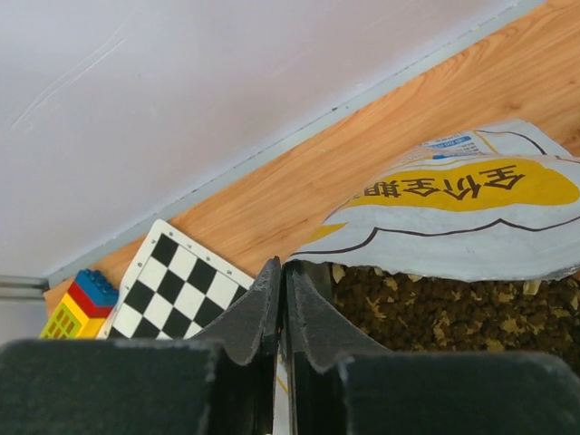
Query: Order point (x=330, y=29) and point (x=298, y=312) by distance to the camera: which is closest?
Result: Point (x=298, y=312) is in front.
Query: camera-to-point (x=9, y=247) minus camera-to-point (x=265, y=284)?
Result: Just about 416 millimeters.
Query: how far between point (x=279, y=52) and point (x=298, y=312)
Result: Best guess: 341 millimeters.
Query: Determine whether point (x=352, y=64) is located at a distance greater than 180 millimeters from the camera.
Result: yes
